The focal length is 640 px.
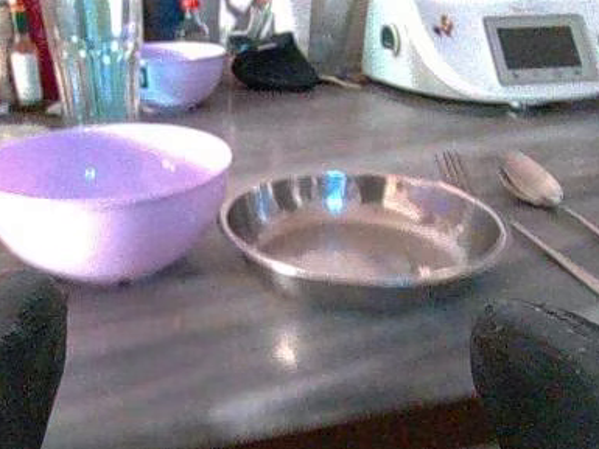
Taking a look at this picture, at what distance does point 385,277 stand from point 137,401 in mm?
159

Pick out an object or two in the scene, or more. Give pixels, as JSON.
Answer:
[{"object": "glass", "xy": [92, 48]}]

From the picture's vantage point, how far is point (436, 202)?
16.06 inches

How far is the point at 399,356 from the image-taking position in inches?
11.71

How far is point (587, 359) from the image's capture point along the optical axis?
0.261ft

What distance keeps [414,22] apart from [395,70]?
0.297ft

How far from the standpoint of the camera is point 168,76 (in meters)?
0.673

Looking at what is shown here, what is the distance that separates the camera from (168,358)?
0.287 m

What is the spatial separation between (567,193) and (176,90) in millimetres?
400

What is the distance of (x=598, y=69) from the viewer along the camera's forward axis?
2.460 ft

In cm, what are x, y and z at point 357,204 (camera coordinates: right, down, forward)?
(3.7, -1.2, 41.9)

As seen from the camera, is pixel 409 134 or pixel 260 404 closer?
pixel 260 404

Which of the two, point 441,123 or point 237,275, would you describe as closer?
point 237,275

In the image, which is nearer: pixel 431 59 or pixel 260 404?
pixel 260 404

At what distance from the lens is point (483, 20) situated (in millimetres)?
735

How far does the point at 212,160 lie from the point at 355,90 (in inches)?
19.18

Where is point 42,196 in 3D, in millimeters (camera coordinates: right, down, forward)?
(-153, -17, 367)

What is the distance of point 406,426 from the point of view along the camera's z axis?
28.9 centimetres
